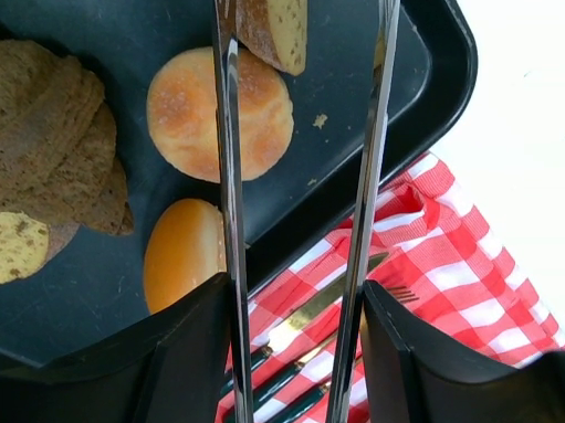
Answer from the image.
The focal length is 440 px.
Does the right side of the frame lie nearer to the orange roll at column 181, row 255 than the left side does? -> no
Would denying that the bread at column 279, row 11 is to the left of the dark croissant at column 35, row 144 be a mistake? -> no
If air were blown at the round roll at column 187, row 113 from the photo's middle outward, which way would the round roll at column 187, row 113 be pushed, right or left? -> left
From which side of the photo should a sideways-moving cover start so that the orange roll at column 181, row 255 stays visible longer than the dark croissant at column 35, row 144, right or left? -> left
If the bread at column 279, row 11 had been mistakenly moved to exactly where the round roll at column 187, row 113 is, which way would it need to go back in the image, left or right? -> right
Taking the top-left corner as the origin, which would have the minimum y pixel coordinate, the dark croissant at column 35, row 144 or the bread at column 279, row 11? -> the bread
